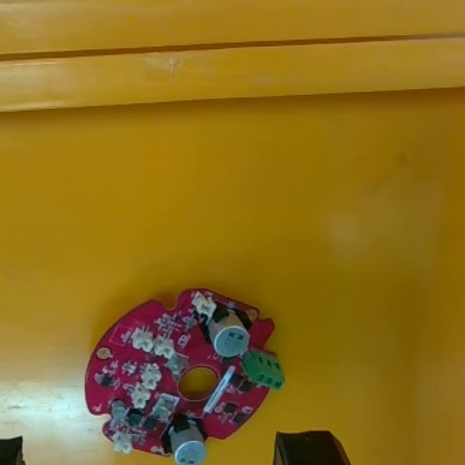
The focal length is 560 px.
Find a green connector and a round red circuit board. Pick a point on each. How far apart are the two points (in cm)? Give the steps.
Green connector: pixel (265, 369), depth ≈ 25.2 cm
Round red circuit board: pixel (142, 372), depth ≈ 25.3 cm
Difference in the image plane ≈ 5.6 cm
Depth difference = 25.3 − 25.2 = 0.1 cm
Straight-line distance = √(difference in the image plane² + depth difference²) = √(5.6² + 0.1²) = 5.6 cm
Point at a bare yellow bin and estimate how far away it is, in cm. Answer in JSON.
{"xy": [55, 53], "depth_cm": 16.4}
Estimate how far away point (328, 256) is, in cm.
25.5
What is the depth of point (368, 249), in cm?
25.5
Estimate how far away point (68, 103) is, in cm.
16.8
